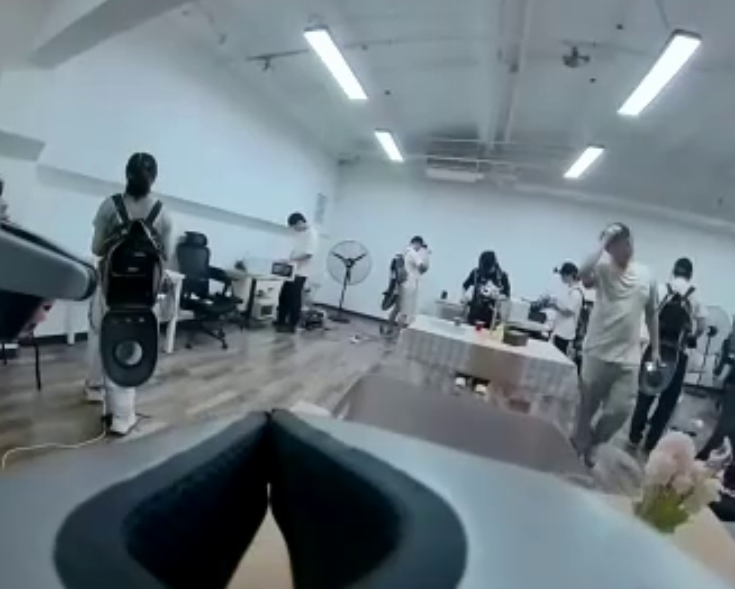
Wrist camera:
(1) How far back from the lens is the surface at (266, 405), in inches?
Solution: 92 in
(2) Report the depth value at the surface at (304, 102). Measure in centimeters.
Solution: 413 cm
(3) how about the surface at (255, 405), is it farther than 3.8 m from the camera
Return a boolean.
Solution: false
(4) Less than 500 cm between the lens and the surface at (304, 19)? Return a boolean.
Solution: true
